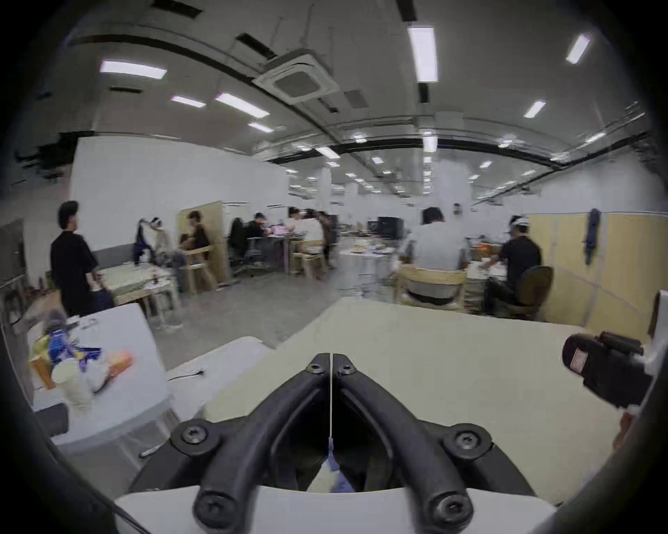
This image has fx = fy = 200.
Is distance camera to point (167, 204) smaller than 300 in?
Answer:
yes
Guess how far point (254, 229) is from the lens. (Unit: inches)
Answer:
140.1
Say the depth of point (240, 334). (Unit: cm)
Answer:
172.9
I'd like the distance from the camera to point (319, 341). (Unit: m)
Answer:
0.847
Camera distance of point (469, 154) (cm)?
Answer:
487.9
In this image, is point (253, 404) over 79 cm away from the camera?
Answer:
no
